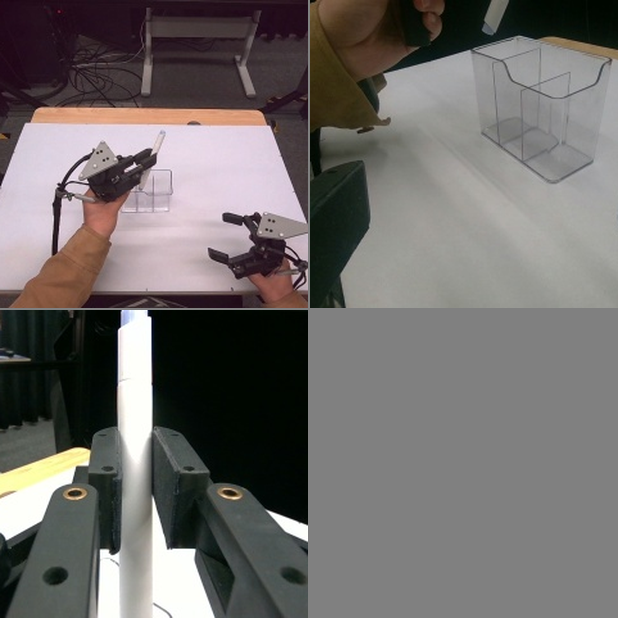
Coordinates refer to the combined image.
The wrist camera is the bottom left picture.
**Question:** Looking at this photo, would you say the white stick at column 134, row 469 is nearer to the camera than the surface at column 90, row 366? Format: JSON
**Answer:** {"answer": true}

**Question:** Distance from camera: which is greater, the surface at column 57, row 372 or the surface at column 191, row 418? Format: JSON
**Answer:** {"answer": "surface at column 57, row 372"}

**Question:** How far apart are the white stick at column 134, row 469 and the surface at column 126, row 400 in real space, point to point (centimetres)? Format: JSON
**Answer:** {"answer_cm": 2.4}

